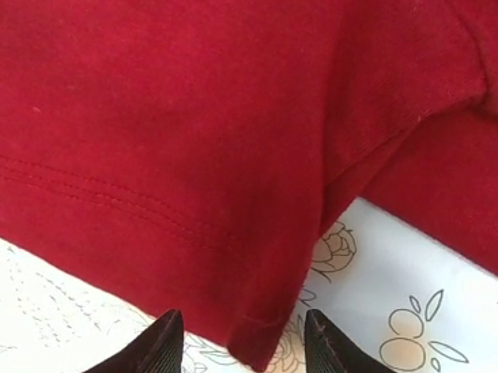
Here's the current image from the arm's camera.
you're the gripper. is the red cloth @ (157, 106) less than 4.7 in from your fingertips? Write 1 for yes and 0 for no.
1

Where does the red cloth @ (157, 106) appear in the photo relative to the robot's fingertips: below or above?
above

